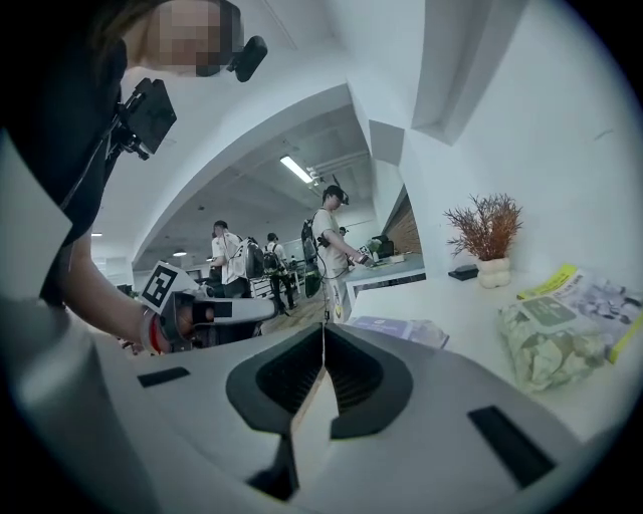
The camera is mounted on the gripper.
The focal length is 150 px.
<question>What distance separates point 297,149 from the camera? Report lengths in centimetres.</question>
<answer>The camera sees point 297,149 at a depth of 256.5 centimetres.</answer>
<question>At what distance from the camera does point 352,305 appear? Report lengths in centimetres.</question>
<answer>From the viewpoint of this photo, point 352,305 is 116.6 centimetres away.</answer>
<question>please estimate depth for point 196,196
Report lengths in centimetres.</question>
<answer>The range from the camera to point 196,196 is 295.8 centimetres.</answer>
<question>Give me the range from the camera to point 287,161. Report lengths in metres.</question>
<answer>The camera sees point 287,161 at a depth of 2.543 metres.</answer>
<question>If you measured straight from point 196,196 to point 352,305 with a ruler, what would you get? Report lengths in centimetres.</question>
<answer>Between point 196,196 and point 352,305, the distance is 425.9 centimetres.</answer>
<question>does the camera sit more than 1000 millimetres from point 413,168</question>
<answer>Nope</answer>
